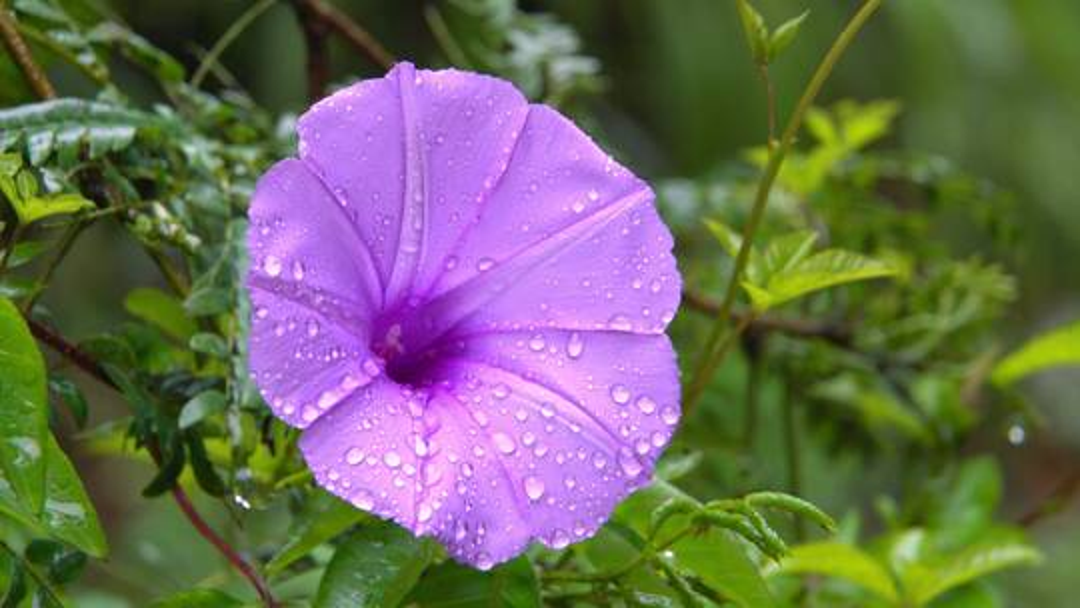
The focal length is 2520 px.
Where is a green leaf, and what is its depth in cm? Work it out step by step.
Position in the image: (815, 277)
Endpoints: (749, 293), (897, 269)
Size in the image = √((897 - 749)² + (293 - 269)²) = 150 px
True size ≈ 2.8 cm
Depth = focal length × true size / size in the image = 2520 × 2.8 / 150 = 47.0 cm
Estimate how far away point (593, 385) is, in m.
0.43
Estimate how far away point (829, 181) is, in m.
0.65
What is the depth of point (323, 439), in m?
0.41
